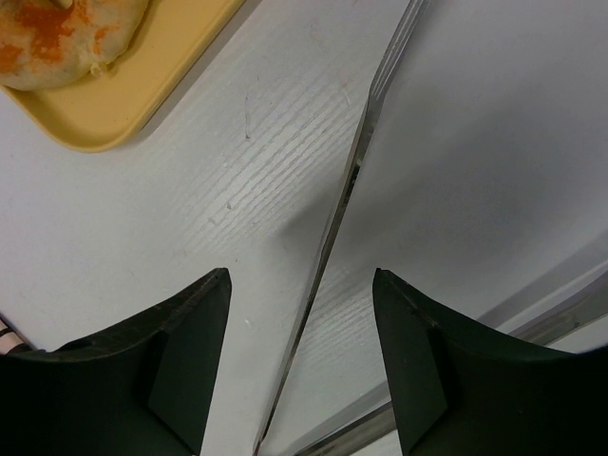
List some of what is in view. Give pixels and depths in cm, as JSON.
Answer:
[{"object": "sugared pastry", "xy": [66, 32], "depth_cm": 16.1}]

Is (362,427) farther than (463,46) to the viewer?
Yes

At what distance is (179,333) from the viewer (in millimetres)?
92

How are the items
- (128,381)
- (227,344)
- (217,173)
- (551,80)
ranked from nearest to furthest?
(128,381), (551,80), (217,173), (227,344)

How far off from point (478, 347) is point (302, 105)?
0.129 meters

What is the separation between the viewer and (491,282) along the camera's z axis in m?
0.173

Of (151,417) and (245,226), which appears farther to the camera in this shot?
(245,226)

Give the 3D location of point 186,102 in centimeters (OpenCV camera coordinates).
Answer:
(-5.5, -6.0, 17.9)

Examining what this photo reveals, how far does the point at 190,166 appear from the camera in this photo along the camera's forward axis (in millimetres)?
187

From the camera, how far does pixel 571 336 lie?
0.172 metres

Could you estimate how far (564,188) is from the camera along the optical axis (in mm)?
158

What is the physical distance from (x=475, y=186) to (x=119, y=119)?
0.566 ft

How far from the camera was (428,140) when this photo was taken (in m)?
0.163

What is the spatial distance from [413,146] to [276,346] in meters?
0.124

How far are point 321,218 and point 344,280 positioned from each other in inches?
1.32

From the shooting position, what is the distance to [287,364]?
0.667 ft

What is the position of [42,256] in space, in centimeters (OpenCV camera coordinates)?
(-15.1, 1.7, 21.6)

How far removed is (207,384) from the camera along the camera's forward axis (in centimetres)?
11.7
